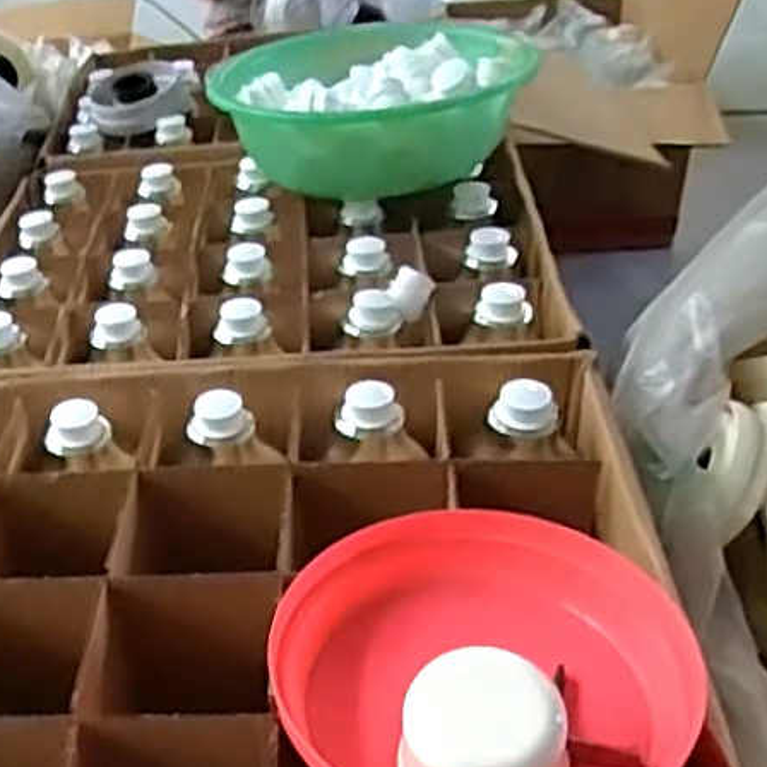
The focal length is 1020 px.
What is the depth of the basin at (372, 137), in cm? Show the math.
Endpoints: (205, 89), (539, 67)
Actual size ≈ 39.0 cm
Size in pixels = sqrt((539 - 205)^2 + (89 - 67)^2) = 335 px
Distance from the camera = focal length * actual size / size in pixels = 1020 * 39.0 / 335 = 118.7 cm
